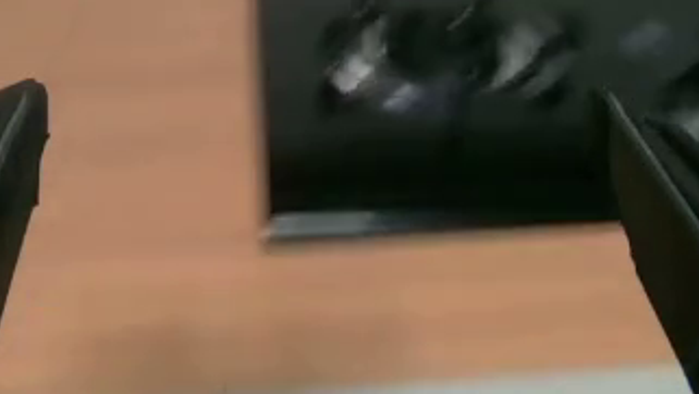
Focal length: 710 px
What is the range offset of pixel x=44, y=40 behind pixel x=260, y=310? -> 0.195m
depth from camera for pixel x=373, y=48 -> 0.584m
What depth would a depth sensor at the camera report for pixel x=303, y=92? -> 0.543m
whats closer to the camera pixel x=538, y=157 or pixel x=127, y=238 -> pixel x=127, y=238
